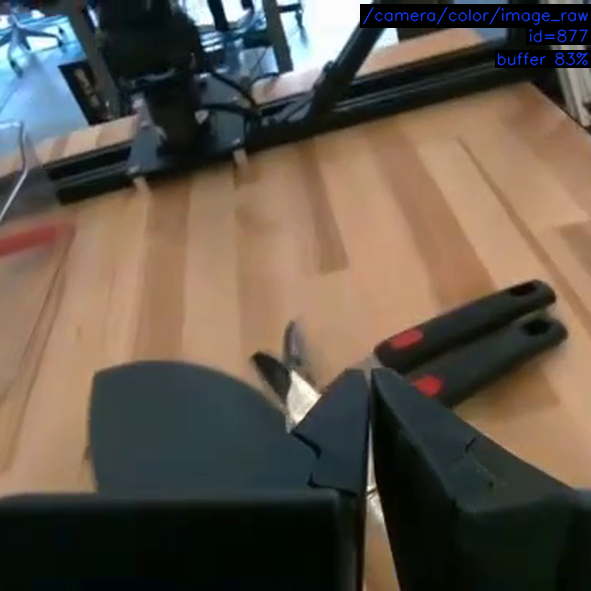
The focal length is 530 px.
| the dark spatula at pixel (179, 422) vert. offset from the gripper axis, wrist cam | down: 9.9 centimeters |
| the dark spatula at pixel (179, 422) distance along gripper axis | 14.2 centimeters |
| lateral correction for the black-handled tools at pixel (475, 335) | right: 7.9 centimeters |
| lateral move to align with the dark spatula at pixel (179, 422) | left: 8.5 centimeters |
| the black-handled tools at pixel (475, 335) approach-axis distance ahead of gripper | 19.0 centimeters |
